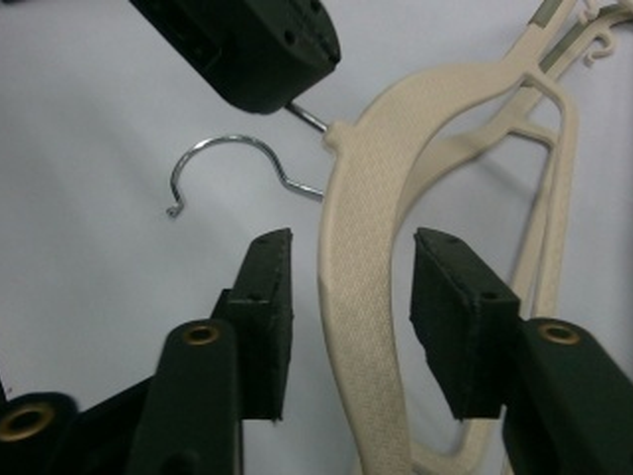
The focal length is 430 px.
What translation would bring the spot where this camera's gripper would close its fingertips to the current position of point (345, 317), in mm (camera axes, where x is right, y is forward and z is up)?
(-3, -21, -11)

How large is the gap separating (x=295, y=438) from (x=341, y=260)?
0.224 ft

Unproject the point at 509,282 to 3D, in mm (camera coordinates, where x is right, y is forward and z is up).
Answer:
(70, 156, -16)

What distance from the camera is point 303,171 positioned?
18.7 centimetres

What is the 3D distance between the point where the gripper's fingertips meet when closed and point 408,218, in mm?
68

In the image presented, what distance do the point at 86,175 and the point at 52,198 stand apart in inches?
0.67

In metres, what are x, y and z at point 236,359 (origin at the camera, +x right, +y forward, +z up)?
(-0.012, 0.065, -0.018)

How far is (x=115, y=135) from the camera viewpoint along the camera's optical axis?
20.4 centimetres

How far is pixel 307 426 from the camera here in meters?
0.13

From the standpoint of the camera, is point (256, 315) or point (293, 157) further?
point (293, 157)

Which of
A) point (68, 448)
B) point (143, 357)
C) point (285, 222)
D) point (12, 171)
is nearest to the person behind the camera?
point (68, 448)

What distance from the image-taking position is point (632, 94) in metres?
0.21

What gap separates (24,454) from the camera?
2.05 inches

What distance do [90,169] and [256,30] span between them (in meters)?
0.14

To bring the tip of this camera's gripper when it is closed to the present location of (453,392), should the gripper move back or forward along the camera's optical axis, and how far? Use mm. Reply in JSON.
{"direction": "back", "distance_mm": 34}

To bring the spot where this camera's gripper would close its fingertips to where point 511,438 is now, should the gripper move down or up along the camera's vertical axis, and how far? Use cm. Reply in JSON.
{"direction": "down", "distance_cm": 2.6}

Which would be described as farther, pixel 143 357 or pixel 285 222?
pixel 285 222

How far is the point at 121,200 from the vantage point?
0.599 feet

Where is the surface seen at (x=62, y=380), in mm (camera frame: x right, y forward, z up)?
(-84, 142, -48)

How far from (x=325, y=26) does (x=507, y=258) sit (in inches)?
4.43

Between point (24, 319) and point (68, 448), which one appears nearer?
point (68, 448)

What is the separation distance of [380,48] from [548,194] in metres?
0.12

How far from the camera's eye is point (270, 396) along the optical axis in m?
0.08

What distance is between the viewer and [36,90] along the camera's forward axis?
224 millimetres

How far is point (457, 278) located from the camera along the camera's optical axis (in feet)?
0.25

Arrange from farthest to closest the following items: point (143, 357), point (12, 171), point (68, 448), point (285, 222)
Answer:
point (12, 171) > point (285, 222) > point (143, 357) > point (68, 448)

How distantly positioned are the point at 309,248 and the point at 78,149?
0.401 feet
